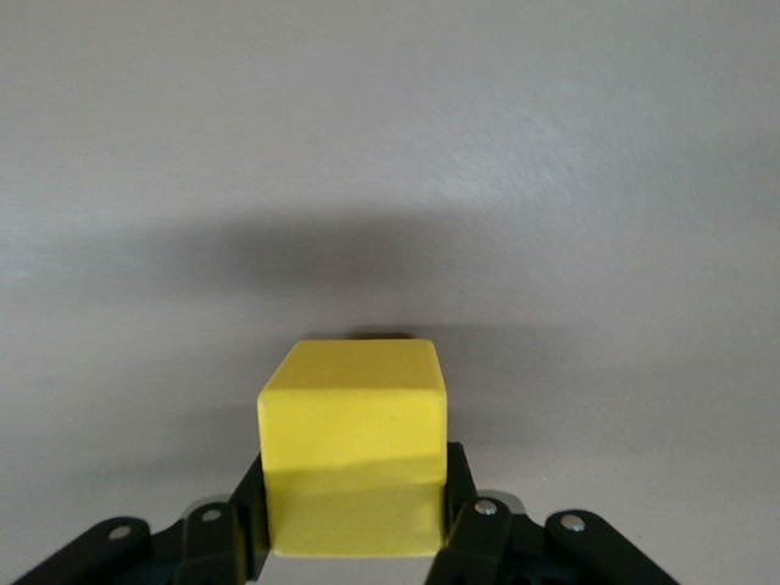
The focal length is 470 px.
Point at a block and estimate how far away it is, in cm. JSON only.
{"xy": [354, 411], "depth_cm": 12.5}
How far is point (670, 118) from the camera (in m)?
0.166
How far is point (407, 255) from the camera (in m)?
0.178
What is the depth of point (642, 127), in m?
0.167
